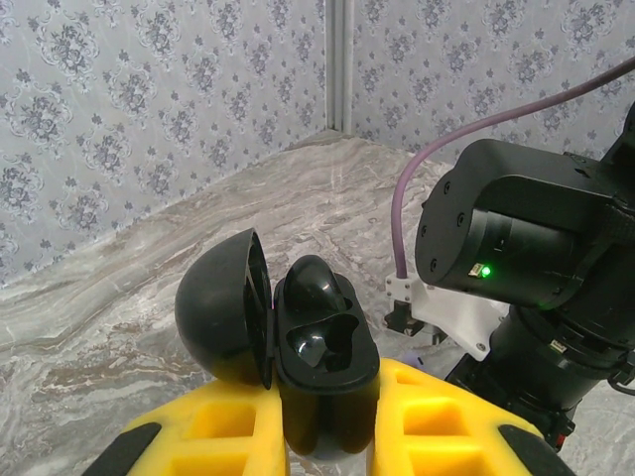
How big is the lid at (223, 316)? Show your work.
True size ≈ 2.8 cm
Edge pixels: (221, 243), (226, 380)
Size in the image = √((226 − 221)² + (380 − 243)²) = 137 px
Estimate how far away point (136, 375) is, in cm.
36.0
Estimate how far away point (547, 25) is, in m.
0.564
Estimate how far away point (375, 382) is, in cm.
7.0
